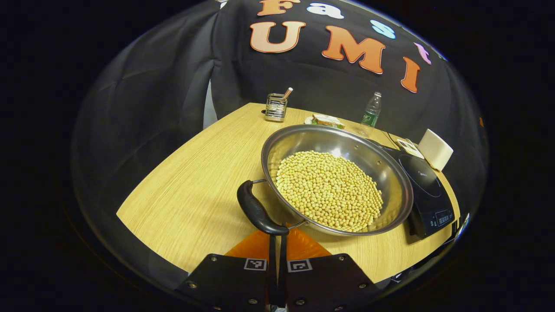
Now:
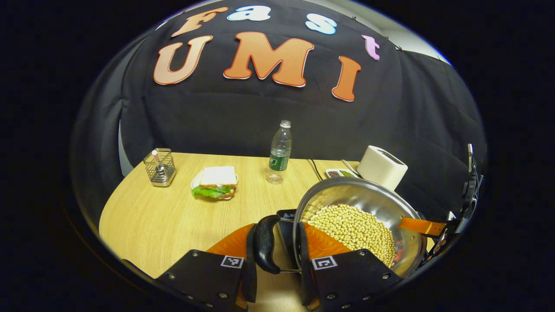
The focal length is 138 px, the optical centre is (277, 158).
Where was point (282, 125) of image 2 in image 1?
[376, 94]
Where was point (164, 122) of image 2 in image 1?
[261, 82]
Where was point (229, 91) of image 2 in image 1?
[325, 66]
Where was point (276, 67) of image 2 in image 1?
[361, 56]
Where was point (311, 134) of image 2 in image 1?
[385, 111]
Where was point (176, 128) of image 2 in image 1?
[273, 88]
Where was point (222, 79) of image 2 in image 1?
[320, 57]
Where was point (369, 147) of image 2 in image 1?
[428, 130]
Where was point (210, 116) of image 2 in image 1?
[309, 83]
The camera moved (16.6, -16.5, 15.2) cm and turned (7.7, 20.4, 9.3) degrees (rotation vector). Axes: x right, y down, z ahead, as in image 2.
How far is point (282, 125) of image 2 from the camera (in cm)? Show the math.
In image 1: (376, 94)
Lens distortion: too large to triangulate
Estimated depth ~ 38.4 cm
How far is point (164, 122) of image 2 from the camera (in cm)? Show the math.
In image 1: (261, 82)
Lens distortion: too large to triangulate
Estimated depth ~ 51.5 cm
